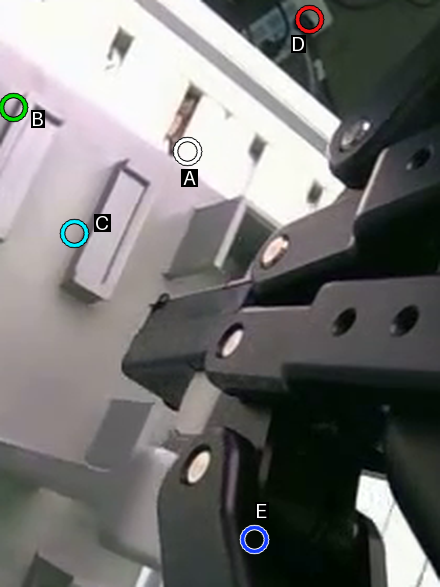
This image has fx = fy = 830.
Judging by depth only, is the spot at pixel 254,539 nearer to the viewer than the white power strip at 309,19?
Yep
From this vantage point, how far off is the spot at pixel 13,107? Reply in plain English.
Its depth is about 337 mm.
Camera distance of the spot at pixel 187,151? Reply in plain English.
Looks like 391 mm.
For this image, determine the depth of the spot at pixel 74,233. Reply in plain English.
348 mm, roughly.
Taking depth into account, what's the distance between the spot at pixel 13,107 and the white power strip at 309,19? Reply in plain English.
About 1227 mm apart.
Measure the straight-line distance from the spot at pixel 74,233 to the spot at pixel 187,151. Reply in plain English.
Close to 74 mm.
